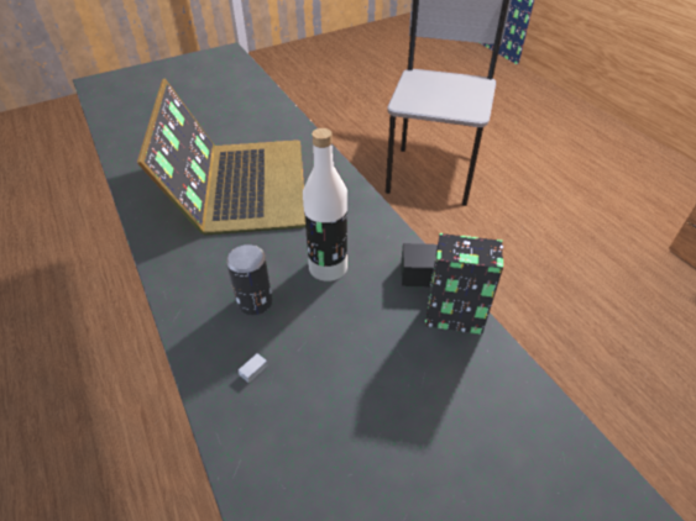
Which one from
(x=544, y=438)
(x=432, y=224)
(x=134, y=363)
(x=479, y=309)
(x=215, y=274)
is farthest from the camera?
(x=432, y=224)

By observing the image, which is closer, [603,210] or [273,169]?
[273,169]

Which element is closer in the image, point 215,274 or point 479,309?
point 479,309

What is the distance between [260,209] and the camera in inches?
44.12

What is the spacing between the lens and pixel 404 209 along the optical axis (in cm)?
250.0

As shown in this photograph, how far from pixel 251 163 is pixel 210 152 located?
4.29 inches

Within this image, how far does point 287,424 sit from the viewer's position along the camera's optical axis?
0.782 metres

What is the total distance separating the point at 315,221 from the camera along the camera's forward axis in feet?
2.903

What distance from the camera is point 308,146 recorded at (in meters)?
1.315

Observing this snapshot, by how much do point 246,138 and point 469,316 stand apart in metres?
0.783

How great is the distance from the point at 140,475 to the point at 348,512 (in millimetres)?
1166

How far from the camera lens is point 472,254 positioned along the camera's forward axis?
2.626 feet

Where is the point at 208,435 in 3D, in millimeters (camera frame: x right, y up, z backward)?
(-212, -266, -769)

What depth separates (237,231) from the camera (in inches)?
42.56

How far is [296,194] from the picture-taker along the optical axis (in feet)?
3.799

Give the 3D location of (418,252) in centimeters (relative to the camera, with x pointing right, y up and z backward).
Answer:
(13.2, 1.5, -96.8)

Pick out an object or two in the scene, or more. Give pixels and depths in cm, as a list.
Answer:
- box (417, 264): 94.5 cm
- laptop (221, 174): 121.1 cm
- block (252, 368): 83.2 cm

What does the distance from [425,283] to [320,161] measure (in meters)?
0.315
